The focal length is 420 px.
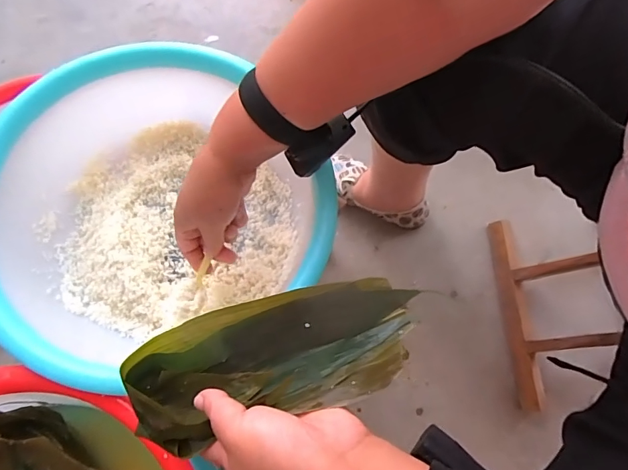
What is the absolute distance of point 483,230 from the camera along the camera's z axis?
0.80m

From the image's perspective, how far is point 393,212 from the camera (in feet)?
2.41

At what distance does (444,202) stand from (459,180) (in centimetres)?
5.1

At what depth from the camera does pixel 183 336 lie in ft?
1.09

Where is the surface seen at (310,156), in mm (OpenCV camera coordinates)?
(-4, -74, 400)

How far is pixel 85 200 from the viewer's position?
515mm

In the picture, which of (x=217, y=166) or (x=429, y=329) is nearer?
(x=217, y=166)

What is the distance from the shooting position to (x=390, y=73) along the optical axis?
1.054ft

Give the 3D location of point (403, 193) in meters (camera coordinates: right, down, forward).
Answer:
(0.144, -0.067, 0.693)

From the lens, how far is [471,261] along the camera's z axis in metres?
0.79

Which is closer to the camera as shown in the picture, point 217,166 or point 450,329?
point 217,166

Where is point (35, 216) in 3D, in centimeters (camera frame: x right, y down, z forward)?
(-31.5, -2.0, 46.2)

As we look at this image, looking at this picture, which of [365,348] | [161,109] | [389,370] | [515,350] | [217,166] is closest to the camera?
[389,370]

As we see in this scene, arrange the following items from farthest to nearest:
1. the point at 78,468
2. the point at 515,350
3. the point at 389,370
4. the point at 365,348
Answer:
1. the point at 515,350
2. the point at 78,468
3. the point at 365,348
4. the point at 389,370

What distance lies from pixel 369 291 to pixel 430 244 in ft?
1.72

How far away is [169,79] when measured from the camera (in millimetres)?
489

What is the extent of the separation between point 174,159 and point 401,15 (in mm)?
350

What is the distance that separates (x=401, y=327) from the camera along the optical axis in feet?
0.97

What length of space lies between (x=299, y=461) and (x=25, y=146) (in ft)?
1.42

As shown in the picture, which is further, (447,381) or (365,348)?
(447,381)

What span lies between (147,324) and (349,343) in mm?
280

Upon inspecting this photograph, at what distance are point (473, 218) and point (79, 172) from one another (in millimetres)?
660

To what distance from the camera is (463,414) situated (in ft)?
2.27
